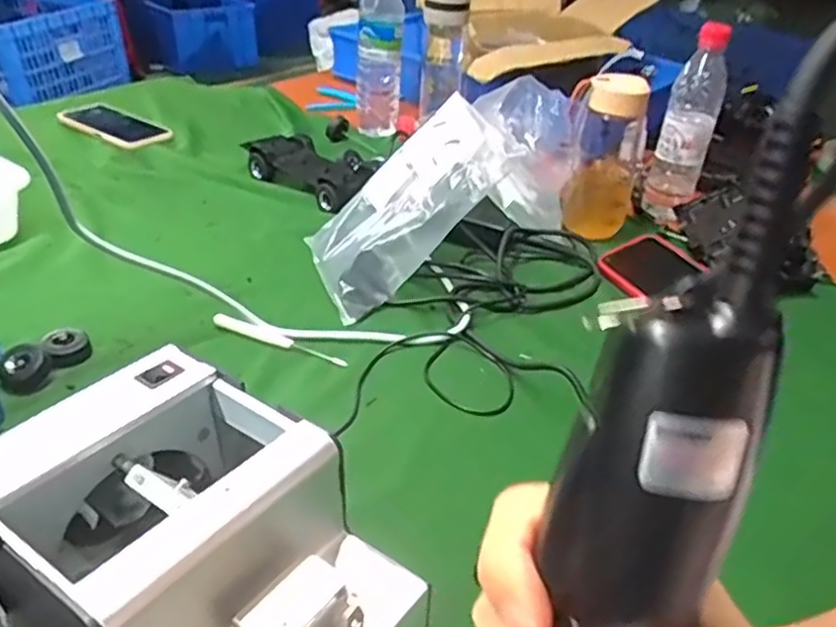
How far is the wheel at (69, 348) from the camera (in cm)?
57.4
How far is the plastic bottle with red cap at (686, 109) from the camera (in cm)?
82.8
